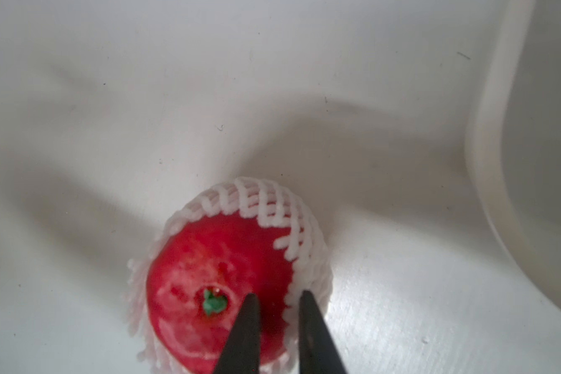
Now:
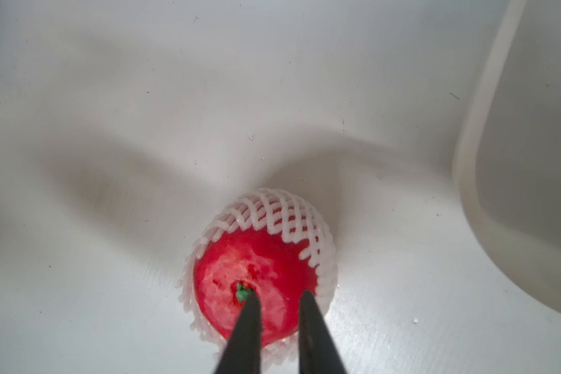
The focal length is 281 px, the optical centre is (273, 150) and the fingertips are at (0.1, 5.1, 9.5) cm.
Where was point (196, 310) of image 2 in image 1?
[148, 333]
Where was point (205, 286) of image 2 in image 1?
[161, 298]
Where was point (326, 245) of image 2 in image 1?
[313, 238]
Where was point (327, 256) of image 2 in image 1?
[313, 251]
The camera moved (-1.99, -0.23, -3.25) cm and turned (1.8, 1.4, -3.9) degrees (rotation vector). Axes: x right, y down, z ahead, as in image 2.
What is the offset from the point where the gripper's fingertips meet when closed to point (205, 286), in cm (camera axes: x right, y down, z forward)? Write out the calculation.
In image 1: (161, 298)
Lens distortion: small
Without the rotation = (161, 298) rotated by (-1.8, -1.4, 3.9) degrees = (141, 303)
Shift in x = 141 − 205 = -64 px
Pixels from centre = 141 − 273 = -132 px
Depth = (focal length × move right − pixels from centre × move ahead) ÷ shift = (281 × (-1.99) − (-132) × (-3.25)) ÷ (-64) = (-559.19 − 429) ÷ (-64) = -988.19 ÷ (-64) = 15.4 cm
Right of the camera ≈ -3.8 cm
Down from the camera ≈ 7.0 cm
Offset = (right, down, depth) − fingertips = (-3.8, 7.0, 15.4) − (0.1, 5.1, 9.5) = (-3.9, 1.9, 5.9) cm
Between the fingers? no
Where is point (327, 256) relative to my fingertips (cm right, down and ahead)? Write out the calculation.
In image 1: (313, 251)
Lens distortion: small
Without the rotation = (313, 251) rotated by (-1.8, -1.4, 3.9) degrees = (299, 263)
Shift in x = 299 − 327 = -28 px
Pixels from centre = 299 − 273 = 26 px
Depth = (focal length × move right − pixels from centre × move ahead) ÷ shift = (281 × (-1.99) − 26 × (-3.25)) ÷ (-28) = (-559.19 − (-84.5)) ÷ (-28) = -474.69 ÷ (-28) = 17.0 cm
Right of the camera ≈ 3.2 cm
Down from the camera ≈ 6.0 cm
Offset = (right, down, depth) − fingertips = (3.2, 6.0, 17.0) − (0.1, 5.1, 9.5) = (3.1, 0.9, 7.5) cm
Between the fingers? no
